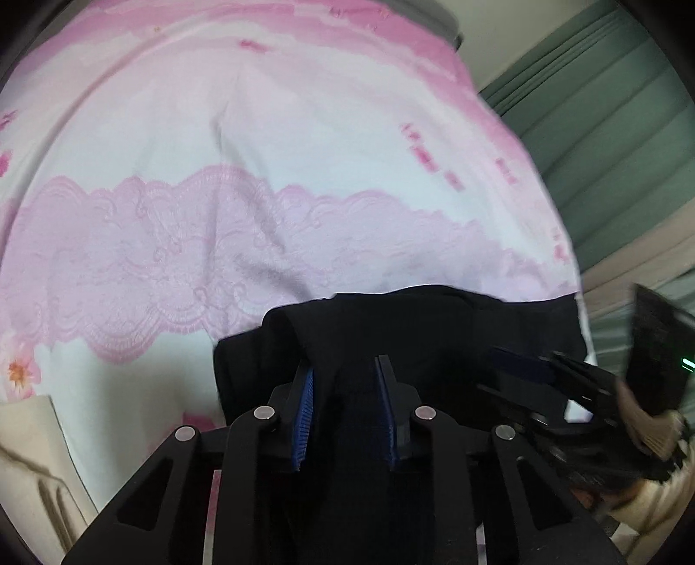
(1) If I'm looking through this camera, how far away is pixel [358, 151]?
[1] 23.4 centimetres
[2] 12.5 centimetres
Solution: 1
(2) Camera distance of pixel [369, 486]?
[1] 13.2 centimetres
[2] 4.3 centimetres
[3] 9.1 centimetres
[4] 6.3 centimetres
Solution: 1
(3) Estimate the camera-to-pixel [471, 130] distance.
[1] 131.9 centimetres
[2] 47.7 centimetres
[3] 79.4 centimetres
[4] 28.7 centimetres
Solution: 2
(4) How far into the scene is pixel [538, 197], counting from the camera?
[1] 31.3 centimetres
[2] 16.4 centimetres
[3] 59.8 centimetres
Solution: 3
